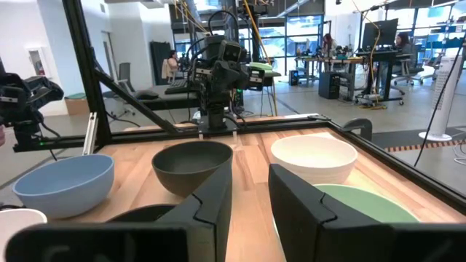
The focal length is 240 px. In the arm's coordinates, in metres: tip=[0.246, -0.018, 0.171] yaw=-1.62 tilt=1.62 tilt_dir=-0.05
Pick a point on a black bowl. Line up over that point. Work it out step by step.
Black bowl: pixel (188, 161)
Going straight down, the gripper lands: below the picture
Gap right in the picture ≈ -0.111 m
Gap up in the picture ≈ 0.366 m
Picture right, in the arm's axes = (cos(yaw), sin(yaw)) = (cos(-1.62), sin(-1.62)) = (-0.049, -0.999)
Picture up, in the arm's axes = (-sin(yaw), cos(yaw)) = (0.999, -0.049)
Move = gap right × picture right + gap up × picture up = -0.111 × (-0.049, -0.999) + 0.366 × (0.999, -0.049) = (0.371, 0.093) m
New position = tip + move = (0.246, -0.018) + (0.371, 0.093) = (0.617, 0.075) m
Length of the move = √(0.371² + 0.093²) = 0.382 m
Lined up before the move (within 0.02 m)? 0.382 ≥ 0.02, so no
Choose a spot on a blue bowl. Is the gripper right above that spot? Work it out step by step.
Blue bowl: pixel (68, 197)
Going straight down, the gripper lands: below the picture
Gap right in the picture ≈ -0.270 m
Gap up in the picture ≈ 0.216 m
Picture right, in the arm's axes = (cos(yaw), sin(yaw)) = (cos(-1.62), sin(-1.62)) = (-0.049, -0.999)
Picture up, in the arm's axes = (-sin(yaw), cos(yaw)) = (0.999, -0.049)
Move = gap right × picture right + gap up × picture up = -0.270 × (-0.049, -0.999) + 0.216 × (0.999, -0.049) = (0.229, 0.259) m
New position = tip + move = (0.246, -0.018) + (0.229, 0.259) = (0.475, 0.241) m
Length of the move = √(0.229² + 0.259²) = 0.346 m
Lined up (within 0.02 m)? 0.346 ≥ 0.02, so no
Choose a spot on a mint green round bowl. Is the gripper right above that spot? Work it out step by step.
Mint green round bowl: pixel (371, 204)
Going straight down, the gripper lands: below the picture
Gap right in the picture ≈ 0.154 m
Gap up in the picture ≈ 0.147 m
Picture right, in the arm's axes = (cos(yaw), sin(yaw)) = (cos(-1.62), sin(-1.62)) = (-0.049, -0.999)
Picture up, in the arm's axes = (-sin(yaw), cos(yaw)) = (0.999, -0.049)
Move = gap right × picture right + gap up × picture up = 0.154 × (-0.049, -0.999) + 0.147 × (0.999, -0.049) = (0.139, -0.161) m
New position = tip + move = (0.246, -0.018) + (0.139, -0.161) = (0.385, -0.179) m
Length of the move = √(0.139² + (-0.161)²) = 0.213 m
Lined up (within 0.02 m)? 0.213 ≥ 0.02, so no
